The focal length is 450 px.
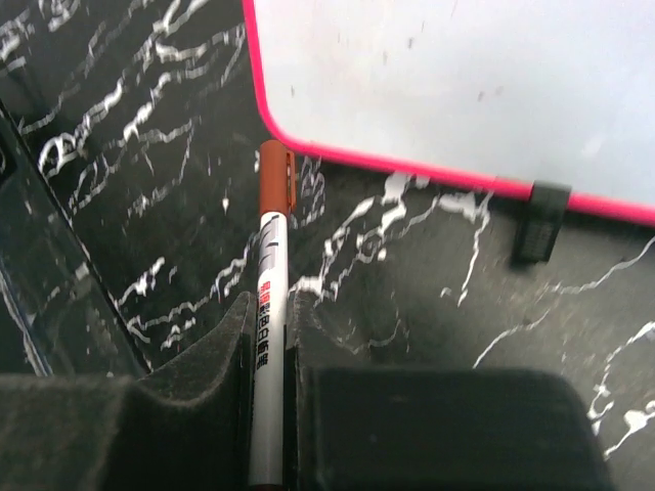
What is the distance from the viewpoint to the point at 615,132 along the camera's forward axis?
15.9 centimetres

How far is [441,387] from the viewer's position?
0.112ft

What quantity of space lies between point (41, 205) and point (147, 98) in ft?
0.37

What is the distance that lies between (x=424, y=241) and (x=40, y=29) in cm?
35.4

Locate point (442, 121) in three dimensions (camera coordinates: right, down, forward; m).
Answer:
(0.046, -0.051, 0.184)

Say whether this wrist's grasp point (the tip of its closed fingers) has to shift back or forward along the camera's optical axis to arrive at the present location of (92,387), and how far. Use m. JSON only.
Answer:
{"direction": "back", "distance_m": 0.117}

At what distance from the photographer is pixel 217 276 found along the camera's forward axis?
25.1 centimetres

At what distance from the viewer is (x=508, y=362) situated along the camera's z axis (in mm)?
198

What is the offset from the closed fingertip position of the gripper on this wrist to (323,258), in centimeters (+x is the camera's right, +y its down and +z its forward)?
(1.6, -1.2, 8.5)

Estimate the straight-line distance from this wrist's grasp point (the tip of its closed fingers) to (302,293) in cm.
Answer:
8.5

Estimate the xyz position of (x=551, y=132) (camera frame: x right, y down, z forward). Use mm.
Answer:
(82, -41, 168)

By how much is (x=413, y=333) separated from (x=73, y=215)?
239mm

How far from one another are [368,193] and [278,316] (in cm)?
12.8

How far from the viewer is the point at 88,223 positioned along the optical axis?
288mm

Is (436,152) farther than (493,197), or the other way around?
(493,197)

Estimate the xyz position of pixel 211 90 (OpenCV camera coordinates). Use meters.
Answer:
(-0.074, -0.099, 0.278)

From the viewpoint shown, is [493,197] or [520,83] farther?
[493,197]

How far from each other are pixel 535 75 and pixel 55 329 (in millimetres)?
303

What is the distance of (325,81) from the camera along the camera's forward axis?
7.78 inches

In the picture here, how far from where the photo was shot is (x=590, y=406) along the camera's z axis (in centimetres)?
18.7

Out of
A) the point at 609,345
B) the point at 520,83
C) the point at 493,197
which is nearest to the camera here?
the point at 520,83

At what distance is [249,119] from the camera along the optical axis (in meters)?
0.27

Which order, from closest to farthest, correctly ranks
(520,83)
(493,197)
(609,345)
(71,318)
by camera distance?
(520,83) → (609,345) → (493,197) → (71,318)

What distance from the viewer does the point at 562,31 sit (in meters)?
0.15

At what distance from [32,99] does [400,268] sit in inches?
12.39

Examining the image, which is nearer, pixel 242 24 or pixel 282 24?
pixel 282 24

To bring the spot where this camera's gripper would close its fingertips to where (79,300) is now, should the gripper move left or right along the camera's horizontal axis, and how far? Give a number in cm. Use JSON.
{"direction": "left", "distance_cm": 14.5}
